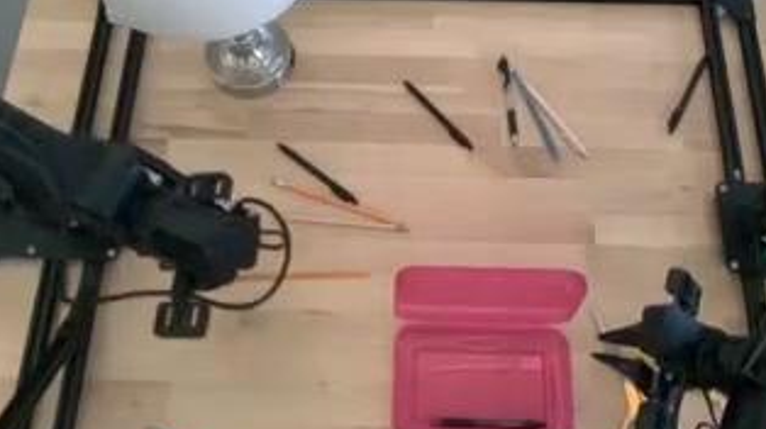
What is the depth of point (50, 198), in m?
0.886
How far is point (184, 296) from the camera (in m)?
0.803
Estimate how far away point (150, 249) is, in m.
0.756
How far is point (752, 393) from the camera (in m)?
0.696
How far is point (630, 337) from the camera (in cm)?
84.0
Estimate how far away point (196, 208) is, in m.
0.720
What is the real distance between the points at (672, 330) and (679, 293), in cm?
7.9
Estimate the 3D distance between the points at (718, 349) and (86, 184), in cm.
60.7
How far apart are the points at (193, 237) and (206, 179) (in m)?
0.189
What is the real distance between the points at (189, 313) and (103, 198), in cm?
17.8
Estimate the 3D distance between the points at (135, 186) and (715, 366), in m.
0.568
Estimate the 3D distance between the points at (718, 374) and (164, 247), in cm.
53.5
